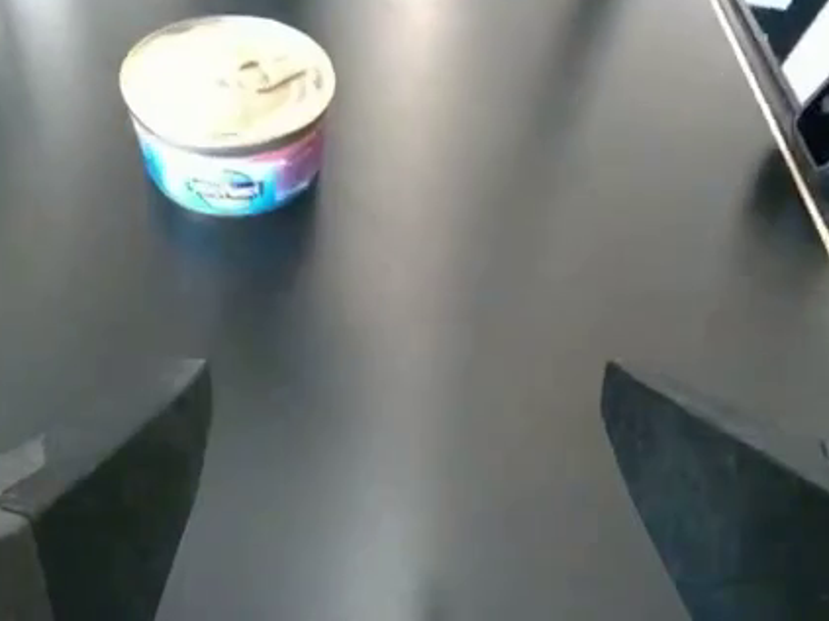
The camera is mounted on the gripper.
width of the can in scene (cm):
7.4
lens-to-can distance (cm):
25.9
